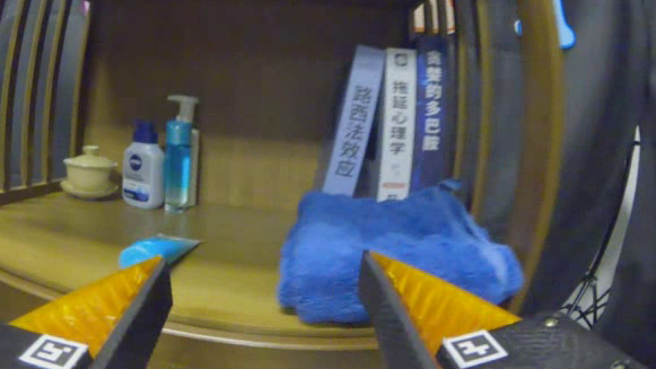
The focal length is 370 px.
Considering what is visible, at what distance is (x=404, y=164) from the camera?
1.351 feet

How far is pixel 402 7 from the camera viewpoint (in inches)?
20.61

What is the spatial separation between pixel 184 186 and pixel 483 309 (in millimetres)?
489

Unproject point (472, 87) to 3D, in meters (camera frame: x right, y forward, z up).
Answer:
(0.148, 0.340, 0.104)

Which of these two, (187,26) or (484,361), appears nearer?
(484,361)

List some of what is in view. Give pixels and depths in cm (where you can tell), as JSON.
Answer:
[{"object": "blue tube", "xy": [155, 251]}, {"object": "countertop", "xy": [217, 292], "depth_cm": 28.6}, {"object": "small lidded cup", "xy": [90, 172], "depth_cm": 46.5}, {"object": "folded blue towel", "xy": [386, 247]}, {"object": "blue pump bottle", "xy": [180, 157], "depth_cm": 50.0}]

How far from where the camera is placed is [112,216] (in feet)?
1.43

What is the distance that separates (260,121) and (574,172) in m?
0.67

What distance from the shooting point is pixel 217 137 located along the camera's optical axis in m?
0.57

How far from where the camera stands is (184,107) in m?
0.52

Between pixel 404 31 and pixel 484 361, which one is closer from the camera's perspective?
pixel 484 361

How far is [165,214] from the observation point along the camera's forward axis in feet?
1.60

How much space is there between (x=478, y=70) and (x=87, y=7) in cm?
62.2

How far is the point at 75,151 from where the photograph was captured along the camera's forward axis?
1.736 ft

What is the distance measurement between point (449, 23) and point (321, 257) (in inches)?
13.07

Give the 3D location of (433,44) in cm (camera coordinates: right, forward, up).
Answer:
(12.7, 38.6, 17.8)

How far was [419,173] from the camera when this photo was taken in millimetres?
410

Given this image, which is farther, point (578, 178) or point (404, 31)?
point (578, 178)
